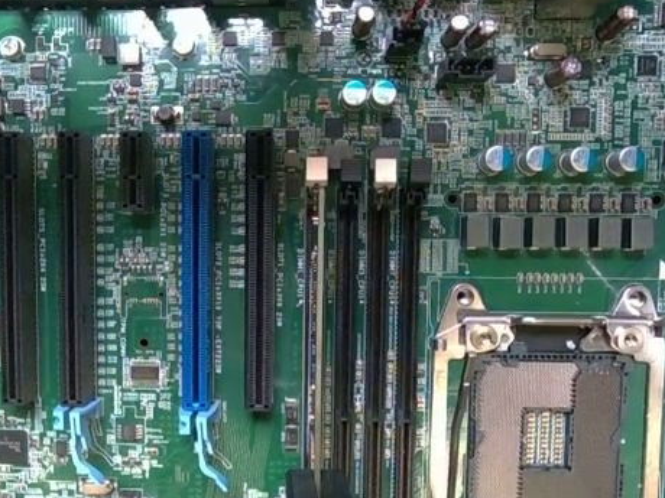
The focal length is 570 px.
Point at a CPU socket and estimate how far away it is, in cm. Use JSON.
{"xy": [548, 427], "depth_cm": 18.8}
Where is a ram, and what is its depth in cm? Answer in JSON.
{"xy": [315, 328], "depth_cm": 18.6}
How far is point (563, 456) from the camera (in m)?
0.188
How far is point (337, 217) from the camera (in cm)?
18.7
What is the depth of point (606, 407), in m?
0.187
